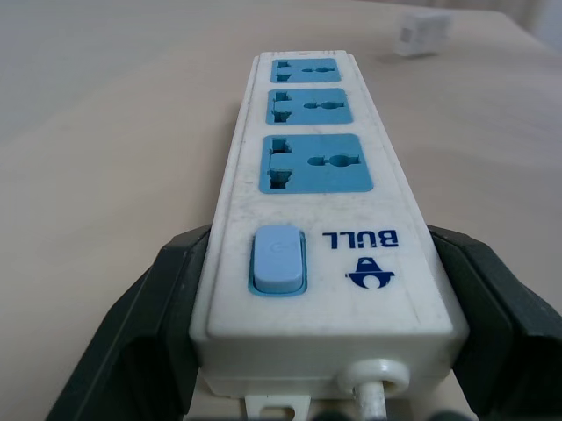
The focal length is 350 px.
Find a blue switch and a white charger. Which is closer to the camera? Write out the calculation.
Blue switch: pixel (278, 258), depth ≈ 7.7 cm
White charger: pixel (421, 33), depth ≈ 29.7 cm
Compare the depths: 7.7 < 29.7
Closer to the camera: blue switch
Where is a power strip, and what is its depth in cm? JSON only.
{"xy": [318, 211], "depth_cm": 9.2}
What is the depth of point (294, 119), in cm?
13.2
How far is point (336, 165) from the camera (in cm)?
11.5
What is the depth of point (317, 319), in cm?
7.0
